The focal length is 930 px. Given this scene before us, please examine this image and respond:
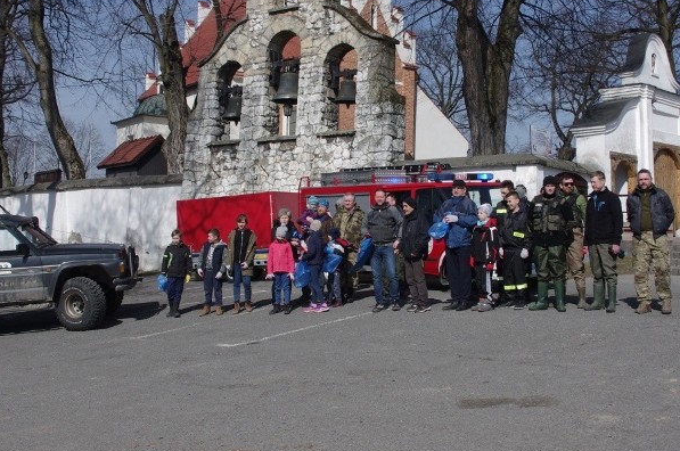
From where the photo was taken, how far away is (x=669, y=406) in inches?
300

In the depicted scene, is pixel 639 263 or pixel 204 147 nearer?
pixel 639 263

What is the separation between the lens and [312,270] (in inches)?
574

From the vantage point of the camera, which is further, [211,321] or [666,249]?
[211,321]

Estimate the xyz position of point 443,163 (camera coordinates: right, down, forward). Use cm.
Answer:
(228, -137, 2038)

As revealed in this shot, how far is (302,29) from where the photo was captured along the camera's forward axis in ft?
71.5

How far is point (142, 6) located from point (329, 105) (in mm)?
8768

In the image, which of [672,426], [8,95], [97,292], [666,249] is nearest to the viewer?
[672,426]

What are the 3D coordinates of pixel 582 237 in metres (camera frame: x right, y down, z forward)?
(3.41, 0.17, 13.07)

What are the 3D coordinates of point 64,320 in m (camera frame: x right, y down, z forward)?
(-4.26, 1.47, 14.40)

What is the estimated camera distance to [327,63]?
21.5m

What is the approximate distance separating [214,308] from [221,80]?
30.1 feet

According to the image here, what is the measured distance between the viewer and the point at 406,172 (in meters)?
17.6

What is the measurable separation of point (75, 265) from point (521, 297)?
22.3 ft

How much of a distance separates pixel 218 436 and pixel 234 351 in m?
3.98

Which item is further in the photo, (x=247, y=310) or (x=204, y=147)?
(x=204, y=147)

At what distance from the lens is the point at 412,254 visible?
44.9 ft

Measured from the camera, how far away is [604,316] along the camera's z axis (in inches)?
481

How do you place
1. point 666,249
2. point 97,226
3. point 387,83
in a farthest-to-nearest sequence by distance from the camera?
point 97,226, point 387,83, point 666,249

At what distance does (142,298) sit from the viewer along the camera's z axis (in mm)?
18618

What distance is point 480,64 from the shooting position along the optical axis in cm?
2242

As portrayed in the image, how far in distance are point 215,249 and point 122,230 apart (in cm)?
1091

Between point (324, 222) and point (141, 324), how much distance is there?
333 centimetres
